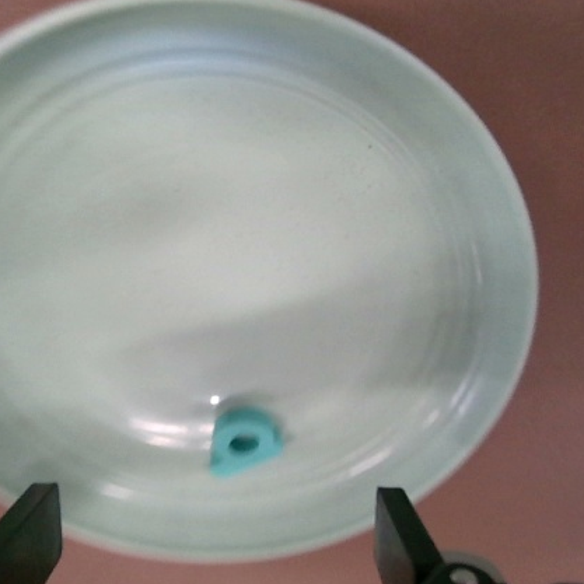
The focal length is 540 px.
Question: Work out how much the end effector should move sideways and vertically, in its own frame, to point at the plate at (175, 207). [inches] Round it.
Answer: left: 1, then up: 3

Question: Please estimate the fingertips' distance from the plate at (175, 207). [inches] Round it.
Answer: 4

